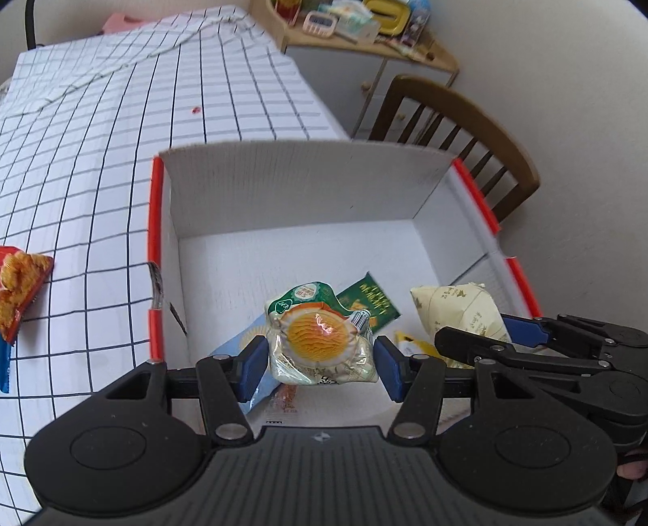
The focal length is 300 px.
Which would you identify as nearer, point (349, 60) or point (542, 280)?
point (349, 60)

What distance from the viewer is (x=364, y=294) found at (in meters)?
0.283

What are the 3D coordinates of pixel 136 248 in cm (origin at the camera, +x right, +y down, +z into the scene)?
(-18.5, -2.1, 26.3)

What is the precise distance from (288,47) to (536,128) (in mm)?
692

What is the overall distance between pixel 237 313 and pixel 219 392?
18.8 cm

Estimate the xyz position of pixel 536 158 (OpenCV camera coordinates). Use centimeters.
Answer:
(61.1, -31.6, 65.8)

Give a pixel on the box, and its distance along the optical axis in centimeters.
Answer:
(283, 194), 27.1 centimeters

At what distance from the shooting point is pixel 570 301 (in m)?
0.652

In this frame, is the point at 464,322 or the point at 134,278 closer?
the point at 464,322

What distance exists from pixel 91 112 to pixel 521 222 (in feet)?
3.555

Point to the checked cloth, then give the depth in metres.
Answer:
(101,141), 0.319 metres

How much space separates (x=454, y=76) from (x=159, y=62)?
0.886 m

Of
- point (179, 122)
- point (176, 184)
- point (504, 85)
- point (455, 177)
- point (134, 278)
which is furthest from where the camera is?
point (504, 85)

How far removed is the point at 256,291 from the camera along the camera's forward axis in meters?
0.274

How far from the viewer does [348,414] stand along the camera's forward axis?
239 mm

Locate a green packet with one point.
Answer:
(369, 303)

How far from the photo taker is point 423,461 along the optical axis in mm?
49

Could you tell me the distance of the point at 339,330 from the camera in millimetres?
139

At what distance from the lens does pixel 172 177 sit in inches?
8.31

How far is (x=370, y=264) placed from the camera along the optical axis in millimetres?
320
